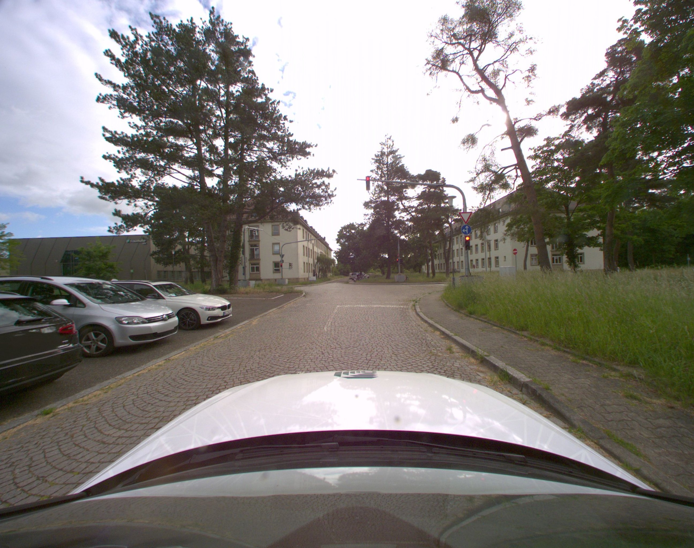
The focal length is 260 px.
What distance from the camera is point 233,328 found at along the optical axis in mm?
8370

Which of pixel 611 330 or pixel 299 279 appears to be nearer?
pixel 611 330

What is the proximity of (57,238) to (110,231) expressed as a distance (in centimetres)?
5236

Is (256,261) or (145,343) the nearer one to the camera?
(145,343)

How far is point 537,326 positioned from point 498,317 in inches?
55.7

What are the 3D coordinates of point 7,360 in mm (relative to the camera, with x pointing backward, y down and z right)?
(-3096, 1034, -4110)

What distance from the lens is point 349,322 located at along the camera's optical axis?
26.8 ft

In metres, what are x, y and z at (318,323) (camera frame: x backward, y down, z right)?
(-8.23, 1.58, -1.06)

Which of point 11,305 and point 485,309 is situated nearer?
point 11,305

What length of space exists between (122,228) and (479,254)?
63247mm

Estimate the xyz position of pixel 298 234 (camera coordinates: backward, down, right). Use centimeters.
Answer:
(-4939, -707, -1018)

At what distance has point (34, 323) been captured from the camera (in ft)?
11.1

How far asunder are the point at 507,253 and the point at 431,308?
47906mm

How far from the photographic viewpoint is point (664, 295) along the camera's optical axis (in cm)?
446

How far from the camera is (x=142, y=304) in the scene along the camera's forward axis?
6.13 m

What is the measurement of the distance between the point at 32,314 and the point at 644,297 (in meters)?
9.13

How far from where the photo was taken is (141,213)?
17301 mm

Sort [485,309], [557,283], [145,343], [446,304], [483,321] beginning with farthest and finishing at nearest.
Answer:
[446,304]
[485,309]
[483,321]
[557,283]
[145,343]

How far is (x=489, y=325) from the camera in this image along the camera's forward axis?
6737mm

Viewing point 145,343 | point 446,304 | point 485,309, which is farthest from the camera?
point 446,304

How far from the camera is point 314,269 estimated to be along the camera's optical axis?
65717 mm

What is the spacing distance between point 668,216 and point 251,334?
72.0ft

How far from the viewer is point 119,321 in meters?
5.34
